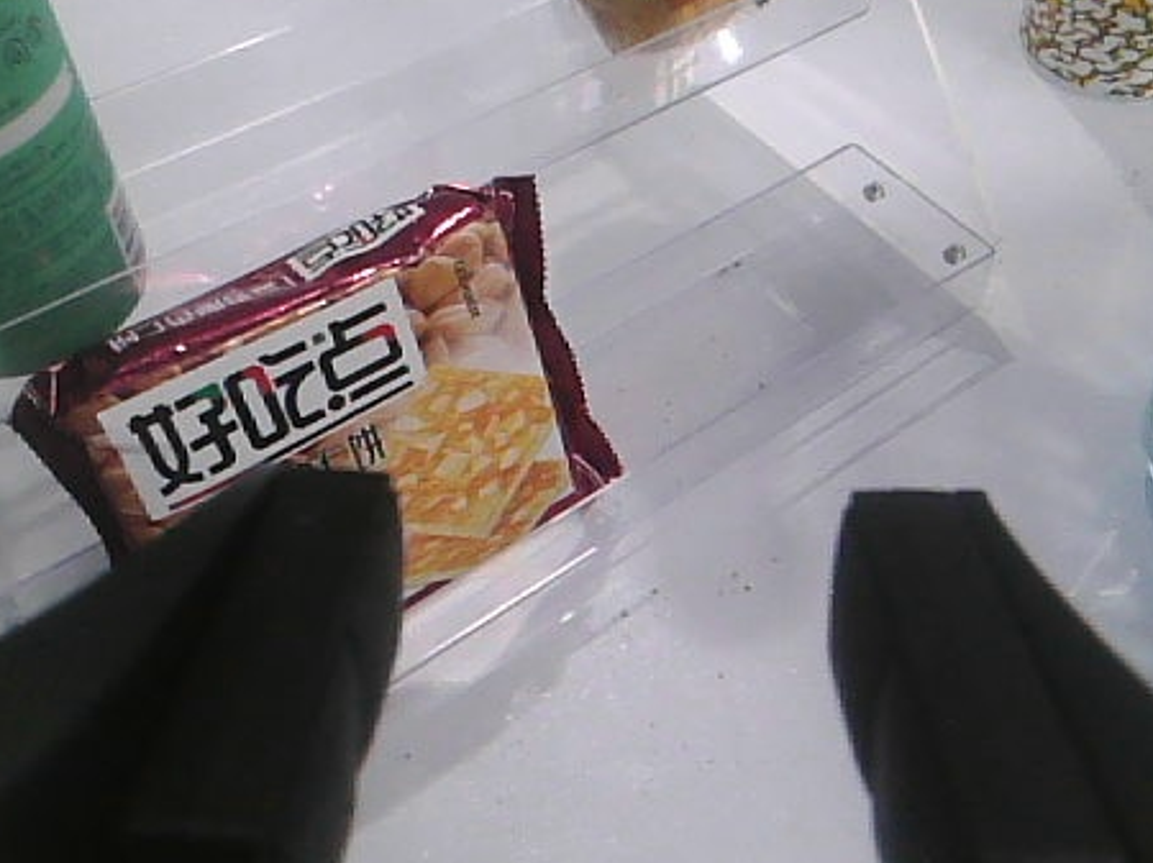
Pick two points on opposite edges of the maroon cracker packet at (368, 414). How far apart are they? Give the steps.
True size ≈ 13.4 cm
Edge pixels: (105, 540), (556, 326)
Size in pixels = √((556 - 105)² + (540 - 326)²) = 499 px
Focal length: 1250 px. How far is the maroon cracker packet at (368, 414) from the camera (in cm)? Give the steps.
Depth = focal length · true size / size in pixels = 1250 · 13.4 / 499 = 33.6 cm
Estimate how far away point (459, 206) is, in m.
0.35
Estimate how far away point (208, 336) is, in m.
0.32
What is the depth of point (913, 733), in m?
0.09
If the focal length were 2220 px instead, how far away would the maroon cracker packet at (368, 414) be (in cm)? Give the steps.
Depth = focal length · true size / size in pixels = 2220 · 13.4 / 499 = 59.6 cm
